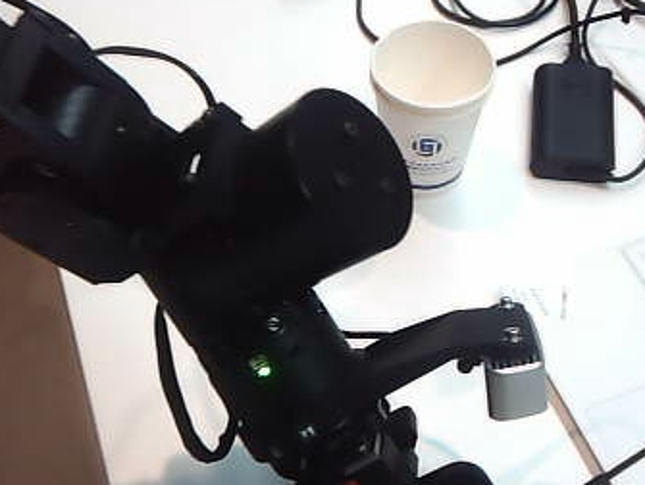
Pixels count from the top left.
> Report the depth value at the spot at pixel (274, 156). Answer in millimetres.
306 mm
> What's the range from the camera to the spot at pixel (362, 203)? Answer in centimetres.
31.7 cm
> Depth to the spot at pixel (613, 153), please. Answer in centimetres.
58.3 cm
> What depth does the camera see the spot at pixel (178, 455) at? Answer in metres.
0.488 m
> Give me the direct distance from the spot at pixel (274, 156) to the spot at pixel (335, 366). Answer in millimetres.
85 mm
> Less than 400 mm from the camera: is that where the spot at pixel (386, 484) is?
yes
